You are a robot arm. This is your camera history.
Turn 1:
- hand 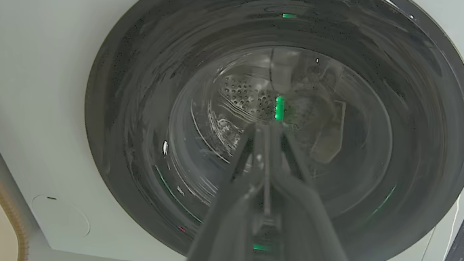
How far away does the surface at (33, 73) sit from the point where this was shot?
48.2 cm
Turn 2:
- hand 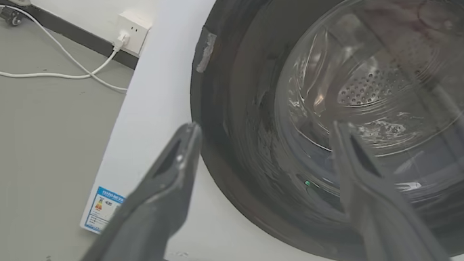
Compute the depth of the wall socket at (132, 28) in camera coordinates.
108.7 cm
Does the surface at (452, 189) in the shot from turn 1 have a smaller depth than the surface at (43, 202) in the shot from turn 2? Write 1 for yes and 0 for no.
1
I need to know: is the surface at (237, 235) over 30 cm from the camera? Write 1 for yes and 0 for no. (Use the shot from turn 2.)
1
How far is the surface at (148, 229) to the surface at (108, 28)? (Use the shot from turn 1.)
31.0 cm
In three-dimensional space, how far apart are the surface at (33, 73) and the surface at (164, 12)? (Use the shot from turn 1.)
24.3 cm
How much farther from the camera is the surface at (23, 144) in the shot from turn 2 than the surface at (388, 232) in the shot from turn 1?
30.1 cm
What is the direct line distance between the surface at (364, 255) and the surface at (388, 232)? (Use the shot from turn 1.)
5.8 cm
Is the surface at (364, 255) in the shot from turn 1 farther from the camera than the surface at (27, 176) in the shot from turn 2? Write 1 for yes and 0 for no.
0
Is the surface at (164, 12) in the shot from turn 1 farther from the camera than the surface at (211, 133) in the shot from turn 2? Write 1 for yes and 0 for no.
0
